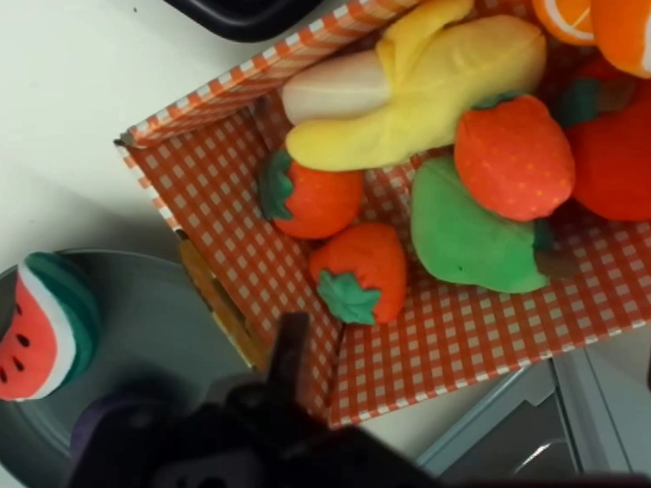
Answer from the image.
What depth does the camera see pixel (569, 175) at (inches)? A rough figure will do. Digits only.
10
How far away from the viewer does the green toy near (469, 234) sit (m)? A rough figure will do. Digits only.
0.30
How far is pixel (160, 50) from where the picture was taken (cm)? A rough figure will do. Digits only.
36
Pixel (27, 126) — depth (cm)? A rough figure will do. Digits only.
39
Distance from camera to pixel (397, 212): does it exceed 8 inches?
yes
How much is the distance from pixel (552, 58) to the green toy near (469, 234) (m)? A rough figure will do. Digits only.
0.10
